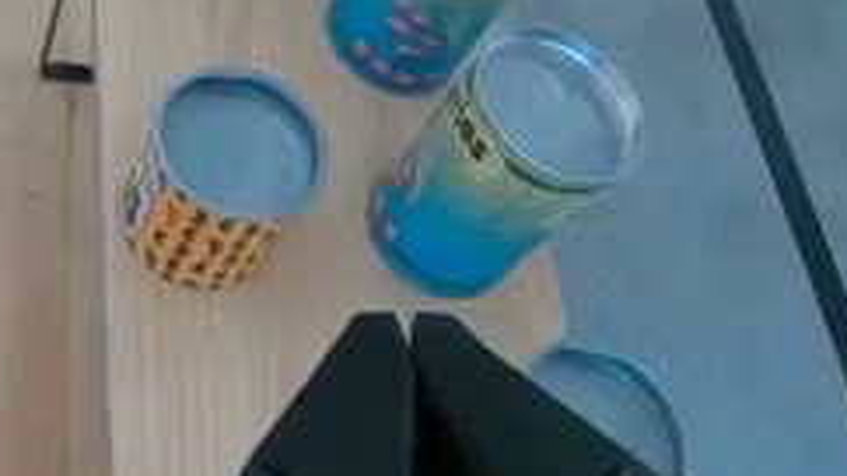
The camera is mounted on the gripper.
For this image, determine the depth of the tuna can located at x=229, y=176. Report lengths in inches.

15.8in from the camera.

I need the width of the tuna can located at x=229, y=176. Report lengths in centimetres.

I'd say 5.8cm.

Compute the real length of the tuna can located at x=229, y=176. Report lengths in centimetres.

It's 8.5cm long.

